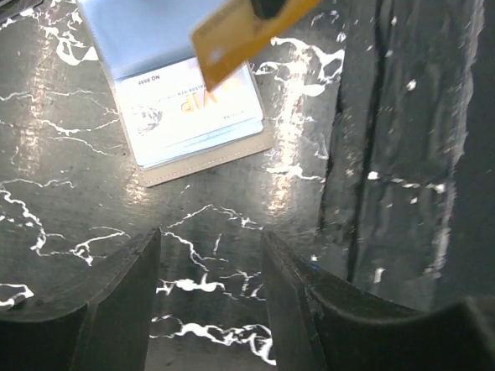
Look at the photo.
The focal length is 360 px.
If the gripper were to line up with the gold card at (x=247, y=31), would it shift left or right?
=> right
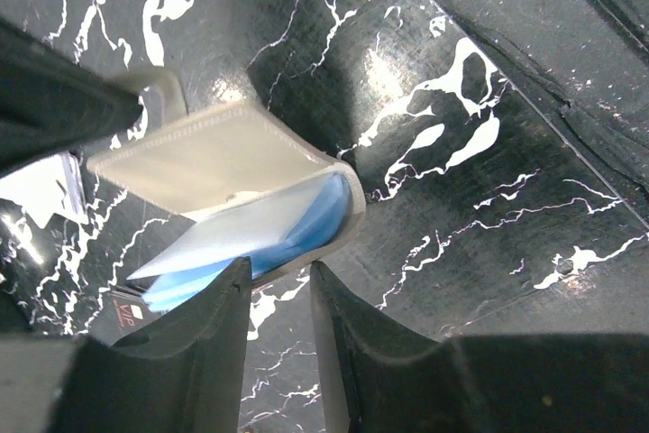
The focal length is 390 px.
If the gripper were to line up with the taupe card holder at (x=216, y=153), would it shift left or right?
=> left
